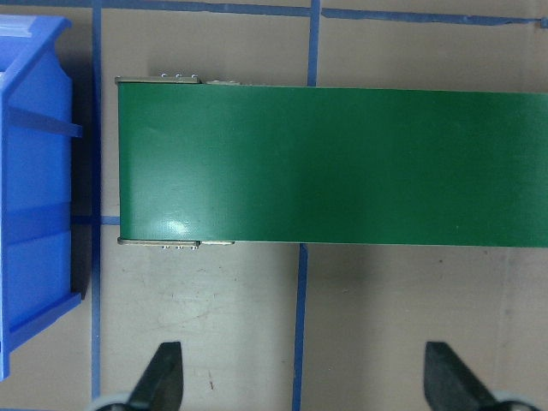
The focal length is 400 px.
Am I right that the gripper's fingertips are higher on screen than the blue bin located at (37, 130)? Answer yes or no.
No.
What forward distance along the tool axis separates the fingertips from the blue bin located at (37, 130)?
22.1 centimeters.
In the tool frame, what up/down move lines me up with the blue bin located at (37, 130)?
Up: 10.4 centimeters.
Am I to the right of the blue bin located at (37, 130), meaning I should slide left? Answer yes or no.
Yes.
